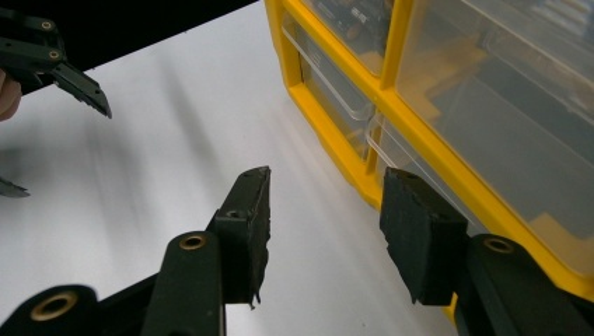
(1) depth of the point at (248, 154)
Options: 299 mm | 116 mm | 186 mm | 72 mm
Solution: 299 mm
(2) Need the farther of the point at (163, 172) and the point at (149, 102) from the camera.
Options: the point at (149, 102) | the point at (163, 172)
Solution: the point at (149, 102)
(3) What's the z-distance of the point at (456, 256) from the camera?
Options: 71 mm | 33 mm
Solution: 71 mm
(4) the depth at the point at (547, 170)?
Options: 46 mm | 102 mm | 21 mm
Solution: 102 mm
(5) What's the camera depth reading for the point at (254, 62)?
Options: 633 mm | 362 mm
Solution: 362 mm
